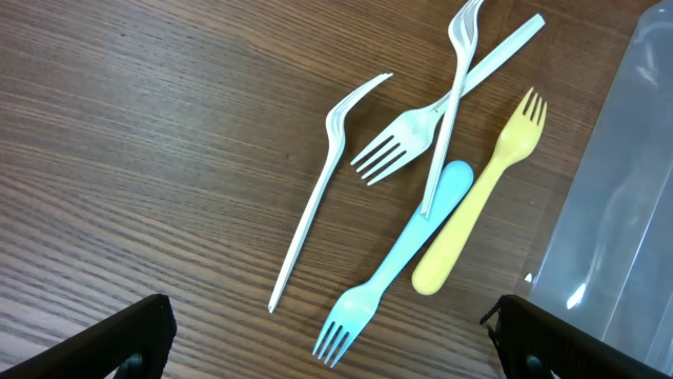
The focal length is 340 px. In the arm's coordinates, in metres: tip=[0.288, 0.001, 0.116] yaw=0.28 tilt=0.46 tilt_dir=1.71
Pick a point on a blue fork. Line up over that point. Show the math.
Blue fork: pixel (394, 263)
Going straight down, the gripper lands at: (321, 240)
Gap right in the image ≈ 0.048 m
Gap up in the image ≈ -0.014 m
Image right, in the arm's axes = (cos(yaw), sin(yaw)) = (cos(0.28), sin(0.28)) = (0.961, 0.276)
Image up, in the arm's axes = (-sin(yaw), cos(yaw)) = (-0.276, 0.961)
Move = gap right * image right + gap up * image up = 0.048 * (0.961, 0.276) + (-0.014) * (-0.276, 0.961) = (0.050, 0.000) m
Goal = tip + move = (0.288, 0.001) + (0.050, 0.000) = (0.338, 0.001) m
Length of the move = sqrt(0.050^2 + 0.000^2) = 0.050 m
Lined up before moving (within 0.02 m)? 0.050 >= 0.02, so no
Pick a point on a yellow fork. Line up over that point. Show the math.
Yellow fork: pixel (484, 200)
Going straight down, the gripper lands at: (321, 240)
Gap right in the image ≈ 0.110 m
Gap up in the image ≈ 0.028 m
Image right, in the arm's axes = (cos(yaw), sin(yaw)) = (cos(0.28), sin(0.28)) = (0.961, 0.276)
Image up, in the arm's axes = (-sin(yaw), cos(yaw)) = (-0.276, 0.961)
Move = gap right * image right + gap up * image up = 0.110 * (0.961, 0.276) + 0.028 * (-0.276, 0.961) = (0.098, 0.057) m
Goal = tip + move = (0.288, 0.001) + (0.098, 0.057) = (0.386, 0.058) m
Length of the move = sqrt(0.098^2 + 0.057^2) = 0.113 m
Lined up before moving (within 0.02 m)? 0.113 >= 0.02, so no
